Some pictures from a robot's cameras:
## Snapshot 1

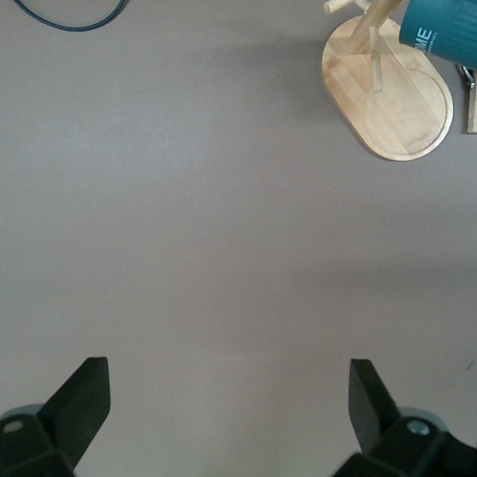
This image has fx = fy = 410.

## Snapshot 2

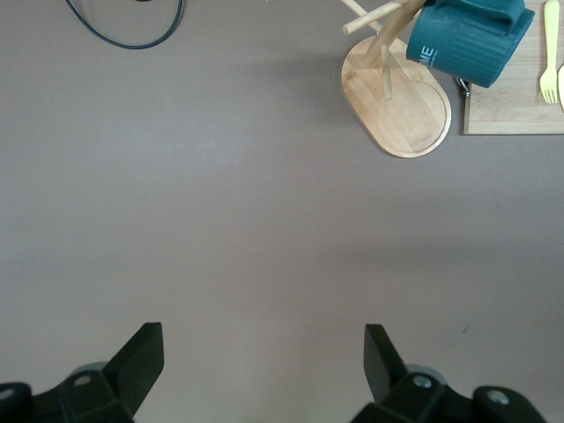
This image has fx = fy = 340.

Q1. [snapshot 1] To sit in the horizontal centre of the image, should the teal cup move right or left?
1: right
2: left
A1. 2

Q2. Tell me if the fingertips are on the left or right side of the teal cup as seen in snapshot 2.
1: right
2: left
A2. 2

